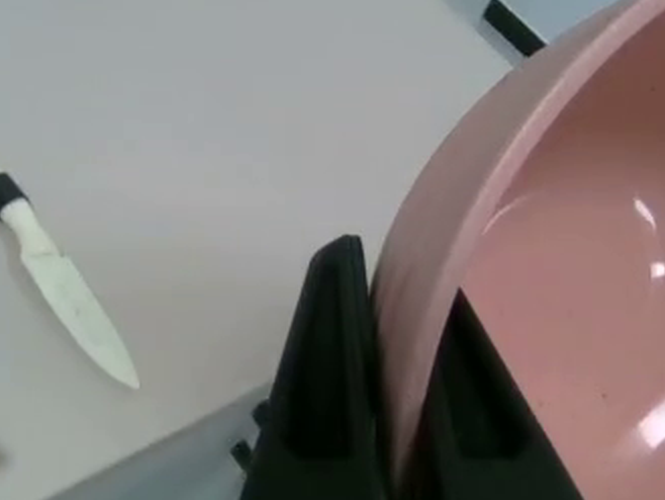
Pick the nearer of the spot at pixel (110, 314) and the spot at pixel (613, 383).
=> spot at pixel (613, 383)
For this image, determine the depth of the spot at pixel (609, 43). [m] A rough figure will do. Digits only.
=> 0.09
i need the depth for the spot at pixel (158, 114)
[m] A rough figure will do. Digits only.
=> 0.55
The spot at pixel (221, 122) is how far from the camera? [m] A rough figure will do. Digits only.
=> 0.57
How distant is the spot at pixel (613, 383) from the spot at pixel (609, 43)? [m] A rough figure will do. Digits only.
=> 0.10
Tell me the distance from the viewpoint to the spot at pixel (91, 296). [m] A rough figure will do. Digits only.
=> 0.41
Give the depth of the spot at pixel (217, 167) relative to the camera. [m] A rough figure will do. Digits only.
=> 0.53
